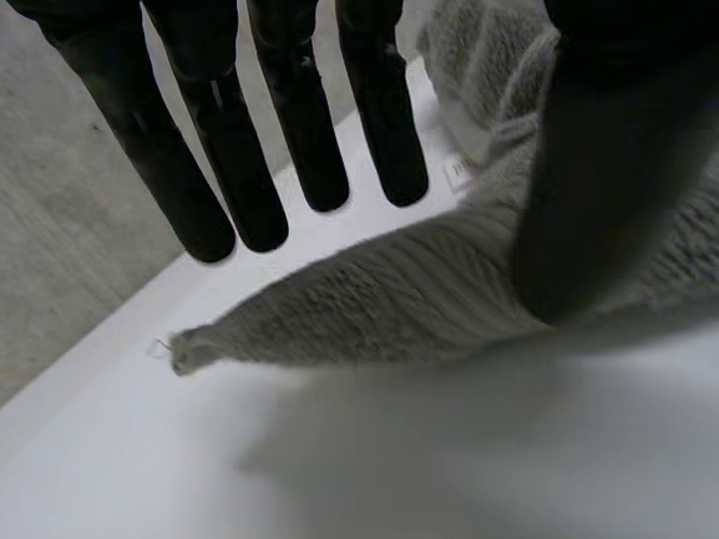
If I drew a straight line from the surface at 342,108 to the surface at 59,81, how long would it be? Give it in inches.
14.2 inches.
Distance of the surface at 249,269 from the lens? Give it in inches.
14.7 inches.
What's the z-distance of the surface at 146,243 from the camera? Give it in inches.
20.3 inches.
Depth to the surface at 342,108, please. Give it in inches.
27.9 inches.
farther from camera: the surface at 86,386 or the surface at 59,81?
The surface at 59,81.
